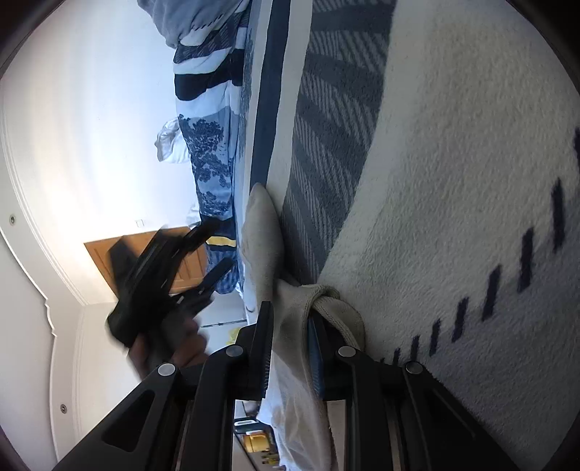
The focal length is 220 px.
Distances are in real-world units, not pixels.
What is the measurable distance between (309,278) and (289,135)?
11.4cm

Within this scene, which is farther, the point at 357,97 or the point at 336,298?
the point at 336,298

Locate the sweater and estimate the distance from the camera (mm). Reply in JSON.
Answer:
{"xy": [286, 326], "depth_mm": 129}

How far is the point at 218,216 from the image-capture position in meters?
0.83

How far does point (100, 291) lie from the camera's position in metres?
2.08

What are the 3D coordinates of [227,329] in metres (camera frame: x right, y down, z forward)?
(-0.621, 0.857, 2.227)

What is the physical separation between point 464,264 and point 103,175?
2092mm

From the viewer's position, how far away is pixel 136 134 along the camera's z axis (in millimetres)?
1223

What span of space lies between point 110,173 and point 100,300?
1.89 metres

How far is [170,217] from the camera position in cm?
184.8

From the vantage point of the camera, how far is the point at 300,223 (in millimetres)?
165

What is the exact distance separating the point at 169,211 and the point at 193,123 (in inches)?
57.02

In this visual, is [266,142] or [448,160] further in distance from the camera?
[266,142]

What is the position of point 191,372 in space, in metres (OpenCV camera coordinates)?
(-0.034, 0.045, 0.068)

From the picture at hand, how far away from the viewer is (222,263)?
0.29m

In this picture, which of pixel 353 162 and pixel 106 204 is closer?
pixel 353 162

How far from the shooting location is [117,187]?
4.719 feet

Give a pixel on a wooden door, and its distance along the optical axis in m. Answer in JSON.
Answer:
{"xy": [189, 268], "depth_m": 2.401}

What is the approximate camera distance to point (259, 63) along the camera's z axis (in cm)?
22.8
